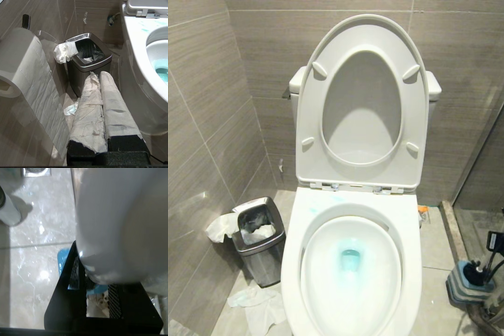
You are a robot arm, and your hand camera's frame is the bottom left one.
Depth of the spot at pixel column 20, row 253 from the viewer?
Its depth is about 48.4 centimeters.
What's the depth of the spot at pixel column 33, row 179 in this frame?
The spot at pixel column 33, row 179 sits about 52.7 centimeters away.
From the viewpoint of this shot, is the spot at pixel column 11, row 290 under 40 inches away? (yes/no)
yes
